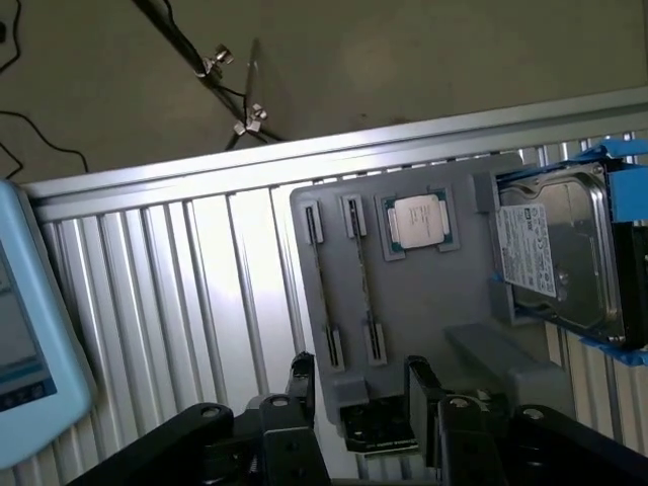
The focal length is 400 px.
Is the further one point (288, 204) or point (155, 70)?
point (155, 70)

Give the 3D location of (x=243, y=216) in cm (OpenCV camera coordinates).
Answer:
(-7.1, -2.8, 35.5)

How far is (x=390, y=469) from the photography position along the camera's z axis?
36.7cm

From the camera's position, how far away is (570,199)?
0.738 ft

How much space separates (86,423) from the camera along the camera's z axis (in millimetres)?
364

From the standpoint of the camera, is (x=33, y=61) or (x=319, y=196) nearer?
(x=319, y=196)

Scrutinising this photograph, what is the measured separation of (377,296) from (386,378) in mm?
73

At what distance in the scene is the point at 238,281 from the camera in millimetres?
357

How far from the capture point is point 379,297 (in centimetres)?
35.0

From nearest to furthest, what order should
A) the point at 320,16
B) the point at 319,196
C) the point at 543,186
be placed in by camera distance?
1. the point at 543,186
2. the point at 319,196
3. the point at 320,16

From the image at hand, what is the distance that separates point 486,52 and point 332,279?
1150mm

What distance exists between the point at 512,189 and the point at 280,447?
10.61 inches

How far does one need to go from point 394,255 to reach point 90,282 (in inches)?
10.71

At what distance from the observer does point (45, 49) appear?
3.974ft

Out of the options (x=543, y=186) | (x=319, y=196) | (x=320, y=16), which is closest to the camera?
(x=543, y=186)

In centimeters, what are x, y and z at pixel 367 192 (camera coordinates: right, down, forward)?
(3.8, -4.7, 34.4)

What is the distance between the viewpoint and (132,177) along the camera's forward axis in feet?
1.152

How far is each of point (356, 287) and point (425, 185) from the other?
10.6 centimetres

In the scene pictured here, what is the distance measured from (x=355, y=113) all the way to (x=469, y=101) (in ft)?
1.130

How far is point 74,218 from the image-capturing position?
13.96 inches

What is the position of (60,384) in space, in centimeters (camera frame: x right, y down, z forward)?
(-21.5, 11.2, 32.2)

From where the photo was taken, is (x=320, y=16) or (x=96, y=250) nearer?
(x=96, y=250)

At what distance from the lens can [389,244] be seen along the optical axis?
34.0 centimetres
